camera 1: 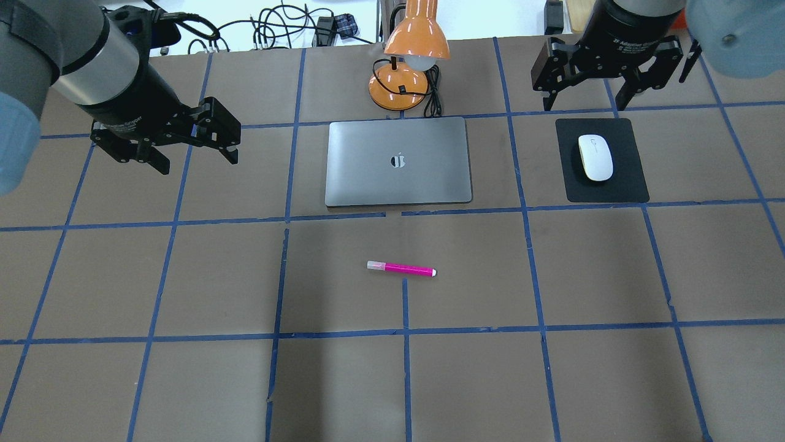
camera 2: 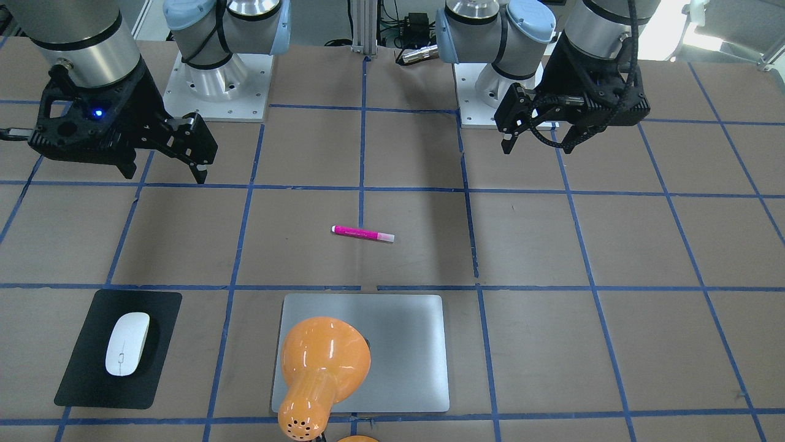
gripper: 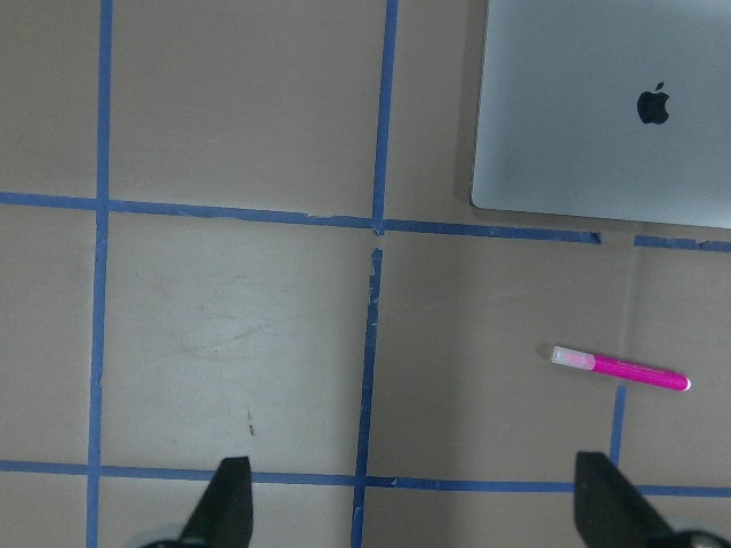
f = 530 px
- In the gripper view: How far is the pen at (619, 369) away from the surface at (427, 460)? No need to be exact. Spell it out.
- One hundred ninety-seven millimetres
